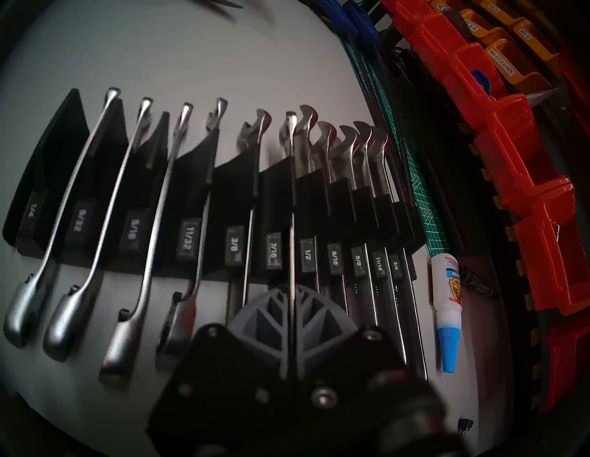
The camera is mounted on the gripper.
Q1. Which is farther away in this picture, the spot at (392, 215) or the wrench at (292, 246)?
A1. The spot at (392, 215)

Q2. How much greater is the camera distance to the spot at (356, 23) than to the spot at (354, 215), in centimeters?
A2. About 23.1 centimetres

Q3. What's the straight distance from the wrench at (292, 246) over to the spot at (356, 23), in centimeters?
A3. About 47.3 centimetres

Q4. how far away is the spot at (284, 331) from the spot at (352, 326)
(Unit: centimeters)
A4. About 2.5 centimetres

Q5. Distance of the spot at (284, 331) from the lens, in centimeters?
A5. About 7.8 centimetres

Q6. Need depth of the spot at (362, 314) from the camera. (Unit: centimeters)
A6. About 12.8 centimetres

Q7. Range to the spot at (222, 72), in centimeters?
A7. About 16.2 centimetres

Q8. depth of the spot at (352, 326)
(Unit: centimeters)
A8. About 7.9 centimetres

